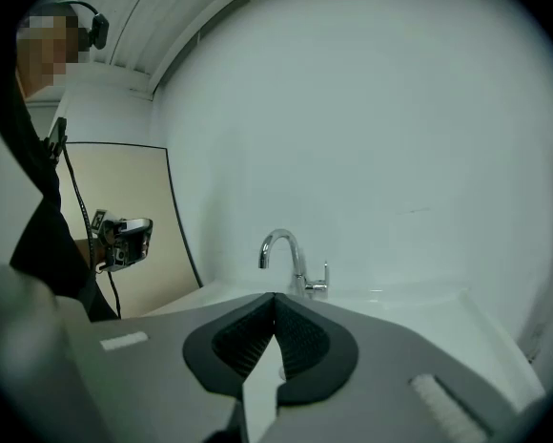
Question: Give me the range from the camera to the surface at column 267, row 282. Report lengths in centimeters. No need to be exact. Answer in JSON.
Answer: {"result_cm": 58}

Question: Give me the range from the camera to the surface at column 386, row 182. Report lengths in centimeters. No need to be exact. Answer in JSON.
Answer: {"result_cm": 33}

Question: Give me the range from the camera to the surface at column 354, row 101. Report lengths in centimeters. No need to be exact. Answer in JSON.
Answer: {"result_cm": 33}

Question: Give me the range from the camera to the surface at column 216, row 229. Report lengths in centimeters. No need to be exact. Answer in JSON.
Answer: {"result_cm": 71}

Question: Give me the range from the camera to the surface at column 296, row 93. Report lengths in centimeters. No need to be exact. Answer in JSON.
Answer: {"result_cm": 42}

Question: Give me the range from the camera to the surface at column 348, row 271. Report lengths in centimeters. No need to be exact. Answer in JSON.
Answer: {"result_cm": 41}

